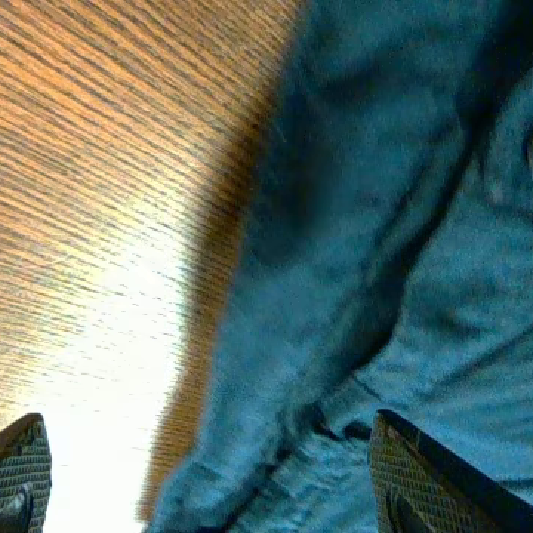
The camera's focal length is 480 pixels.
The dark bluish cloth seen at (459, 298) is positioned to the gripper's right.
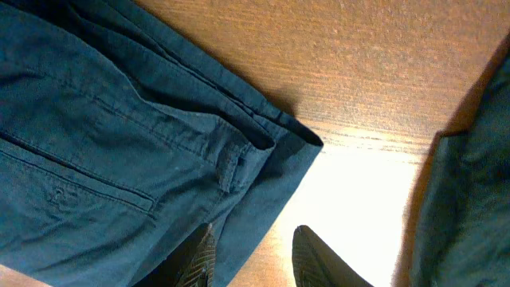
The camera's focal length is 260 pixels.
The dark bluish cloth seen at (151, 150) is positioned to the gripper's left.
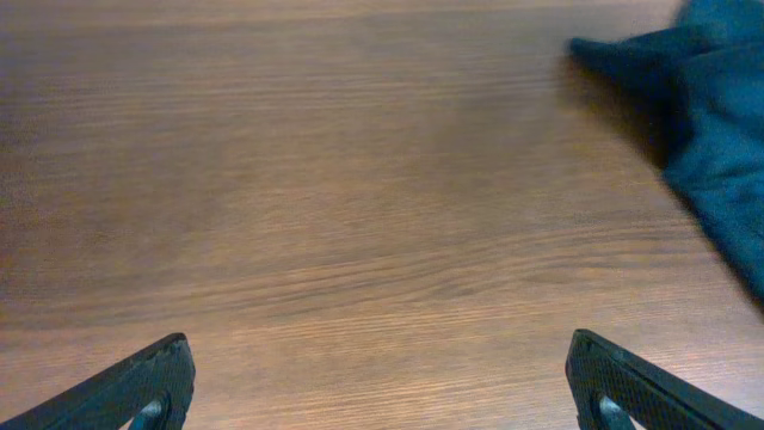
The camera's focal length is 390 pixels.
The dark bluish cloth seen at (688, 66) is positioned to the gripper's right.
